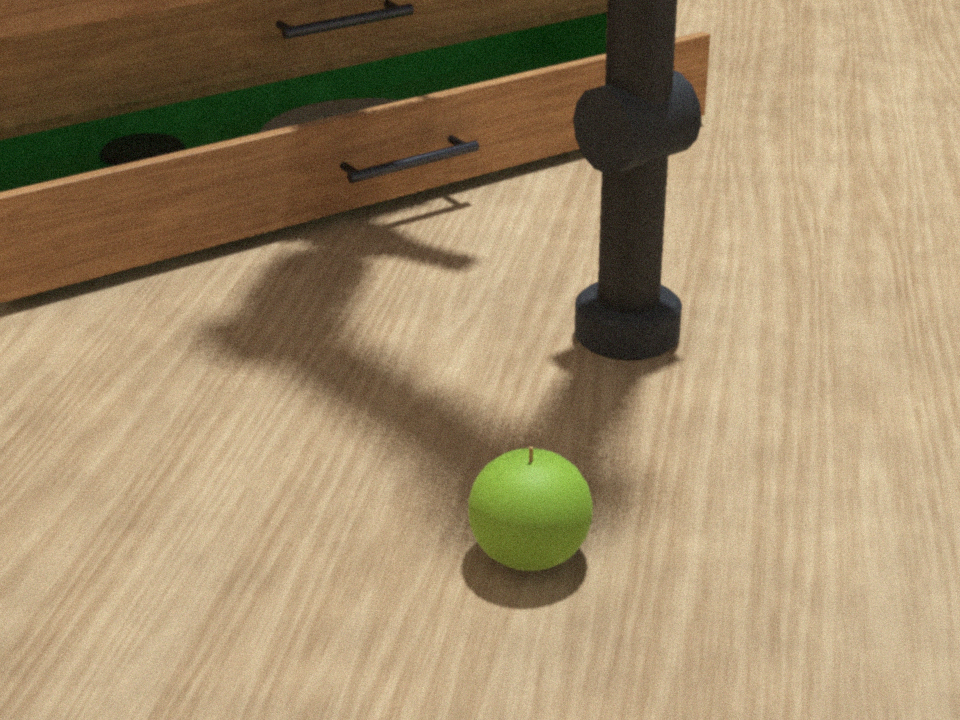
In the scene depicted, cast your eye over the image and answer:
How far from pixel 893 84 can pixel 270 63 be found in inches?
30.46

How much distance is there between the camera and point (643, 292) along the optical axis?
1127mm

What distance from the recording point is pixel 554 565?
88.8 centimetres

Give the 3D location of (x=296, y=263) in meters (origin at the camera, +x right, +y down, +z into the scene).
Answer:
(-0.167, -0.088, 1.299)

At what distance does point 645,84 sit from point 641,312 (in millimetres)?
189

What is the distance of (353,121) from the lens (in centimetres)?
133.1

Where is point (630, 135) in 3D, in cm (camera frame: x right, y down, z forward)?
(10.9, -16.3, 103.8)

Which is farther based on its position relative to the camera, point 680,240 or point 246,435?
point 680,240

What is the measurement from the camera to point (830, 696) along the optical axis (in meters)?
0.81

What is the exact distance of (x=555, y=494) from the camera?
869 millimetres

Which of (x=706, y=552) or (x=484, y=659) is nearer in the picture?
(x=484, y=659)

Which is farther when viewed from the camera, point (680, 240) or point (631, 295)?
point (680, 240)

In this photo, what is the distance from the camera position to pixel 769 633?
2.796 ft

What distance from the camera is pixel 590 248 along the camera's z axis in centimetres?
132.1

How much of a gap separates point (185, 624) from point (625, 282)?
1.468ft

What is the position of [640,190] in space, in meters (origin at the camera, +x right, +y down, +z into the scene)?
(0.122, -0.129, 1.082)

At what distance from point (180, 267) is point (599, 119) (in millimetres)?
440

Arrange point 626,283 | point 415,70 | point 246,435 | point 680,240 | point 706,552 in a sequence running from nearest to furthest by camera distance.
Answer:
point 706,552 → point 246,435 → point 626,283 → point 680,240 → point 415,70

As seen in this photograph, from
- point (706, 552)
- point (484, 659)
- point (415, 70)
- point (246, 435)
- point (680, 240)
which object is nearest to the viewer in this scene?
point (484, 659)

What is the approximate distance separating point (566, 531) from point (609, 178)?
330mm

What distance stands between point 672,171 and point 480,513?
2.288ft

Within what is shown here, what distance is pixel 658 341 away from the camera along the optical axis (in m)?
1.13

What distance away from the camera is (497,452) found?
102.5cm
